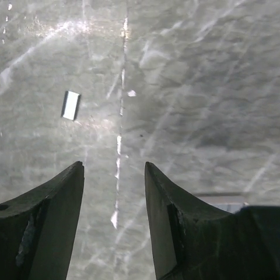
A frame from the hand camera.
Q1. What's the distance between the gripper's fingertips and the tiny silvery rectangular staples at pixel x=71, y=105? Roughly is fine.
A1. Approx. 0.09 m.

